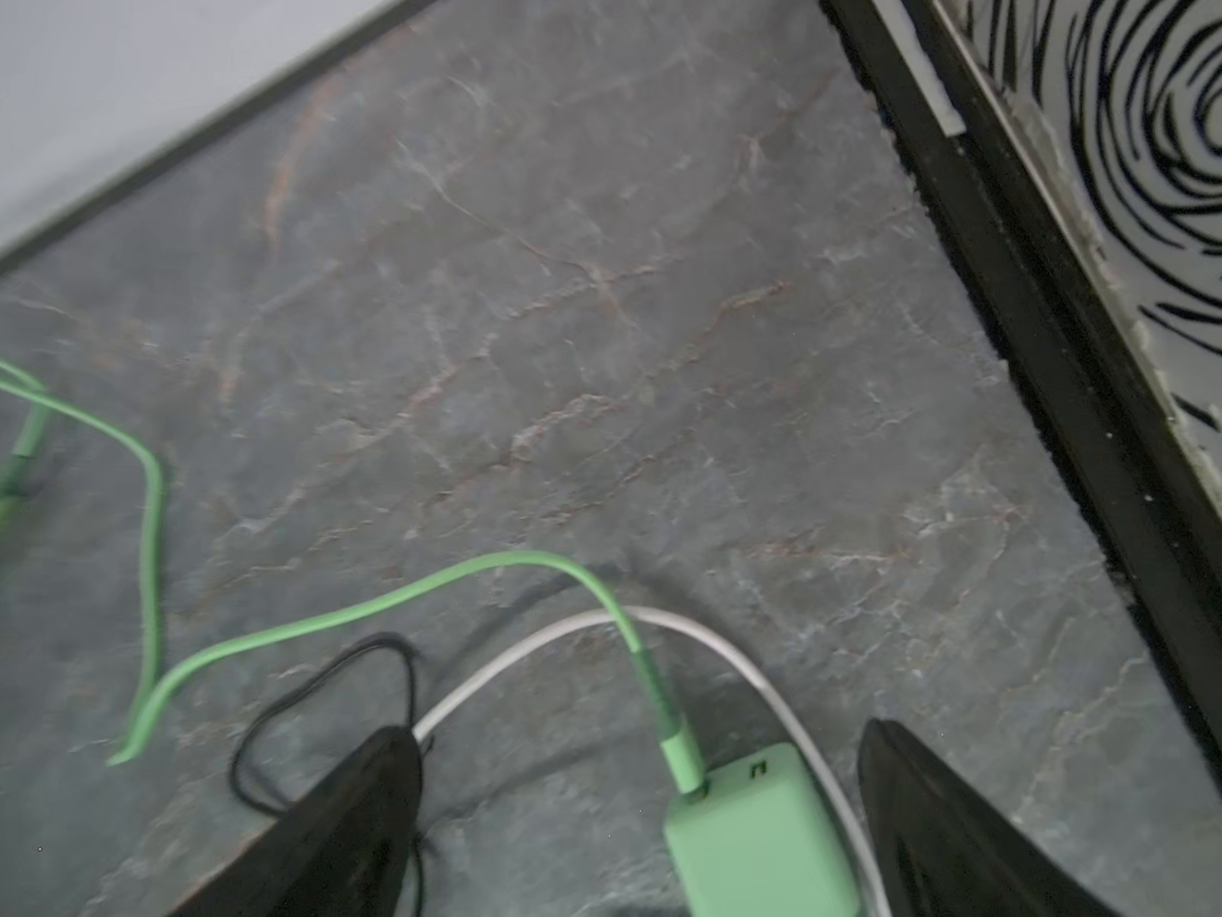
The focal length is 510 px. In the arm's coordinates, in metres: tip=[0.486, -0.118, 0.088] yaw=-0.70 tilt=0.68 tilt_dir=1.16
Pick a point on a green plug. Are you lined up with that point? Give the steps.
Green plug: at (761, 834)
Spot straight below the gripper: (682, 665)
Gap right in the picture: about 0.023 m
Gap up in the picture: about -0.033 m
Picture right, in the arm's axes = (cos(yaw), sin(yaw)) = (cos(-0.70), sin(-0.70)) = (0.765, -0.644)
Picture up, in the arm's axes = (-sin(yaw), cos(yaw)) = (0.644, 0.765)
Move = gap right * picture right + gap up * picture up = 0.023 * (0.765, -0.644) + (-0.033) * (0.644, 0.765) = (-0.004, -0.040) m
Target = tip + move = (0.486, -0.118) + (-0.004, -0.040) = (0.482, -0.158) m
Distance to move = sqrt((-0.004)^2 + (-0.040)^2) = 0.040 m
Lined up (within 0.02 m)? 0.040 >= 0.02, so no
